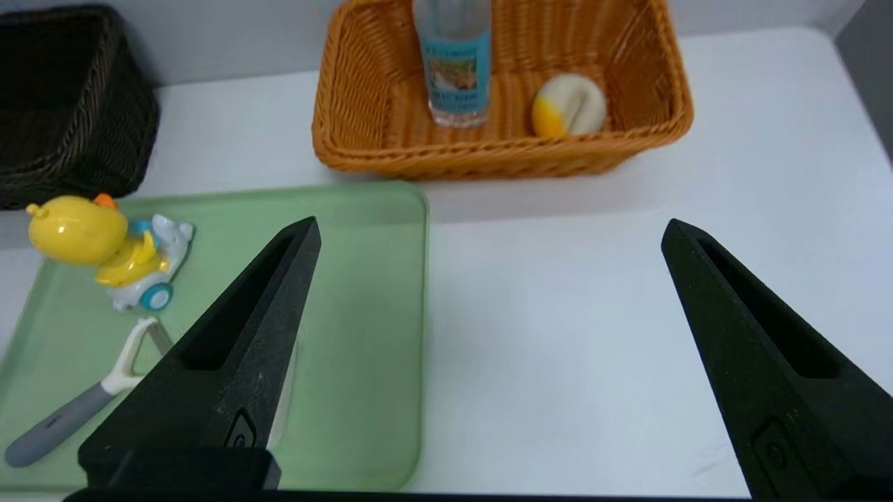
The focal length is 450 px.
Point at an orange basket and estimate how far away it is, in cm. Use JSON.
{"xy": [605, 39], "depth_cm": 43.6}
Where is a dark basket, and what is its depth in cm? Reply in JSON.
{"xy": [70, 134], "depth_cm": 37.8}
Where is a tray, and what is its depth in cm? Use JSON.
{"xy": [349, 447], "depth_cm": 34.5}
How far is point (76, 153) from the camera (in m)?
0.375
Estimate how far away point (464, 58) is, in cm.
37.1
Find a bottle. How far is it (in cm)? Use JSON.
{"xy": [454, 28], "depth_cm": 34.4}
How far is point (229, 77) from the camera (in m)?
0.530
